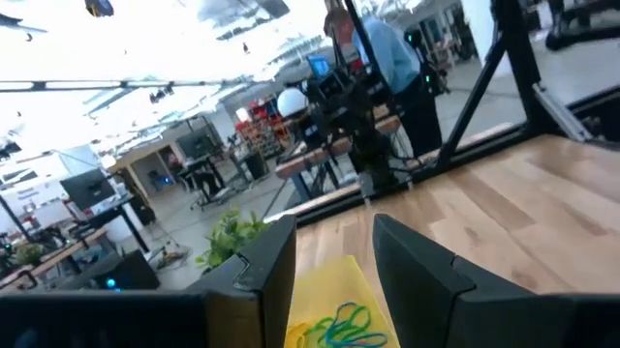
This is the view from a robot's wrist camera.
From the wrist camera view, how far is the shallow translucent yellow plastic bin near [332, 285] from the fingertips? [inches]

14.5 inches

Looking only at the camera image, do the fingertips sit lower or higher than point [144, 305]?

higher

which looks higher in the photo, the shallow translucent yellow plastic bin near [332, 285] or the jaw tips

the jaw tips

